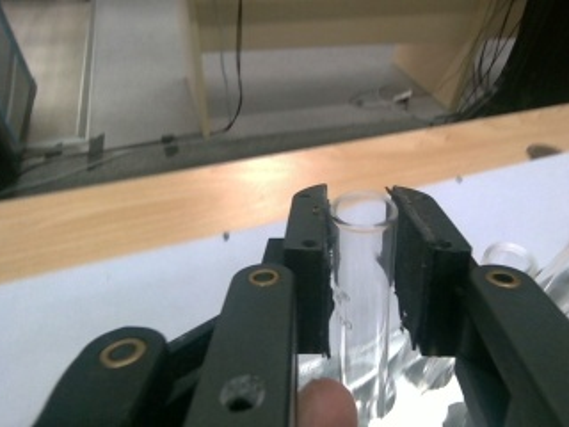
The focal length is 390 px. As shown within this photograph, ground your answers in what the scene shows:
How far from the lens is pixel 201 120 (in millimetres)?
1569

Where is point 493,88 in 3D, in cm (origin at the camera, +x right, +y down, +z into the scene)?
(78.4, -47.1, 137.5)

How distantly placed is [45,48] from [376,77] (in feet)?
5.724

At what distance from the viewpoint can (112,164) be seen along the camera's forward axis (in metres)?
1.430

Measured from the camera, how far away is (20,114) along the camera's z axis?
1.397m

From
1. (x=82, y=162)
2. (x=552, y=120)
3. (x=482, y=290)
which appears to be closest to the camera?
(x=482, y=290)

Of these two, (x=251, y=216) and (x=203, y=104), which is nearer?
(x=251, y=216)

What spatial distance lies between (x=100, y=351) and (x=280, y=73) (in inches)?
83.11

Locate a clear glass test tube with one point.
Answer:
[361,267]

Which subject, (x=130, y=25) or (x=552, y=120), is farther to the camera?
(x=130, y=25)

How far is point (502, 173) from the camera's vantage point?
1.067 ft

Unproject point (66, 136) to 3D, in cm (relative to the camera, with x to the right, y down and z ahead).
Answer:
(-82.5, -29.5, 154.6)

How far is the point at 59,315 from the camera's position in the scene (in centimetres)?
22.2

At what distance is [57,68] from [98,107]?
47.9 cm

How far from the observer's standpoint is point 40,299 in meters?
0.229

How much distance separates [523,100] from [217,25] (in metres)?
1.085

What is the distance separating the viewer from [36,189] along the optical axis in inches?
52.06

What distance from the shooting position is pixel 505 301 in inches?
2.48
